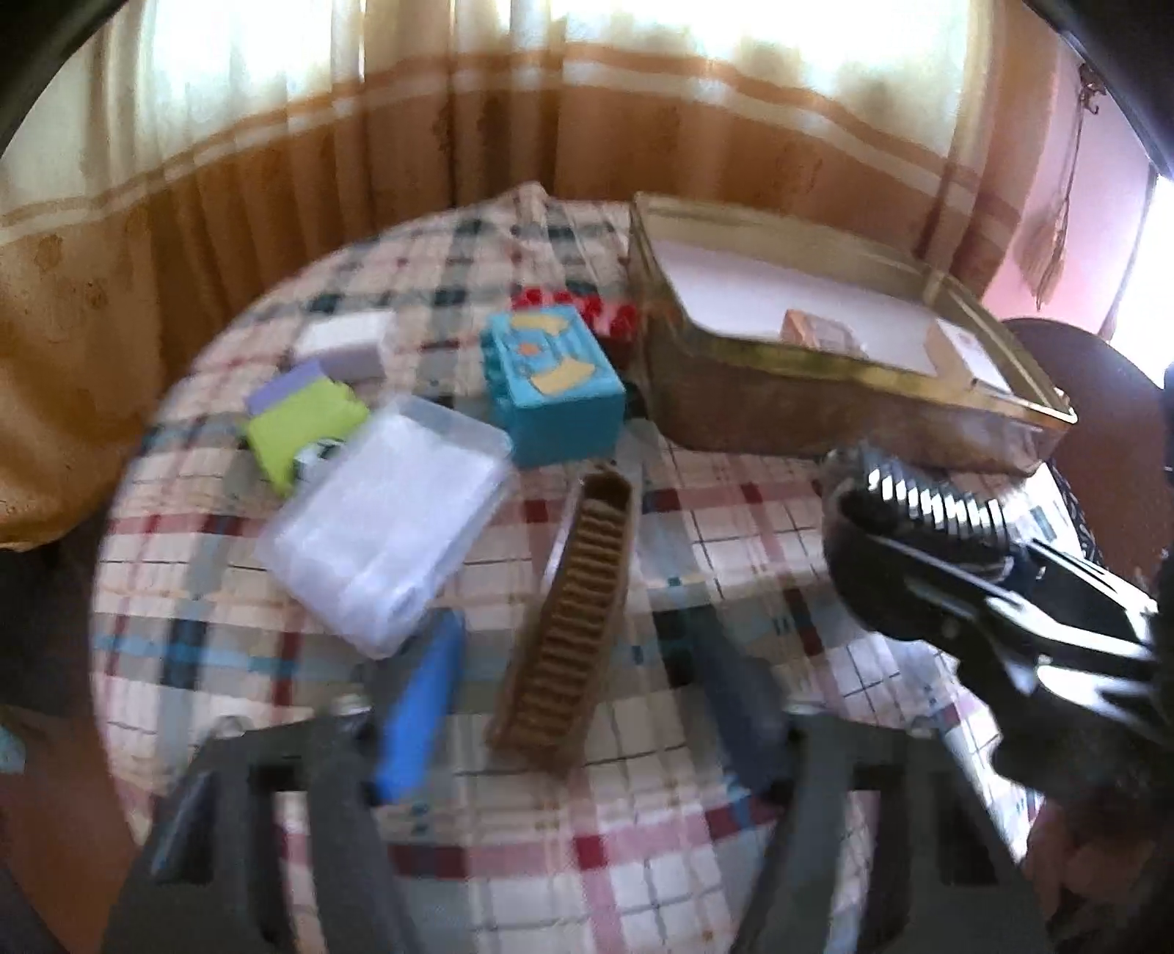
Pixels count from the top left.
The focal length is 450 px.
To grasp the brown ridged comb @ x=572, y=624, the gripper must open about 2.3 centimeters.
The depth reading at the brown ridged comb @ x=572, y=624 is 11.5 centimeters.
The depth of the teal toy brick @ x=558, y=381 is 14.9 centimeters.
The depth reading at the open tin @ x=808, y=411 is 15.8 centimeters.
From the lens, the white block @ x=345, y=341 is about 18.0 centimeters away.
